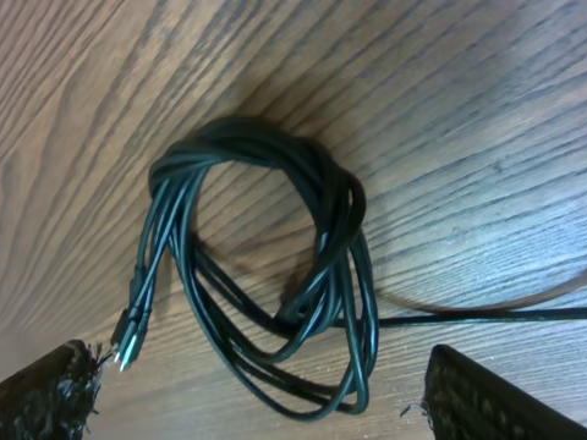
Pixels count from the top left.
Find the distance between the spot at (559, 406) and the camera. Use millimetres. About 218 millimetres.
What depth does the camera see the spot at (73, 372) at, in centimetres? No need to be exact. About 8 centimetres.
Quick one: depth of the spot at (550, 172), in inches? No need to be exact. About 6 inches.
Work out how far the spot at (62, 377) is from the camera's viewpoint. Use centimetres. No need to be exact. About 8 centimetres.
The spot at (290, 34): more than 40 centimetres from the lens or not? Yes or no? No.
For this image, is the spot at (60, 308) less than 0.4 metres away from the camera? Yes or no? Yes.
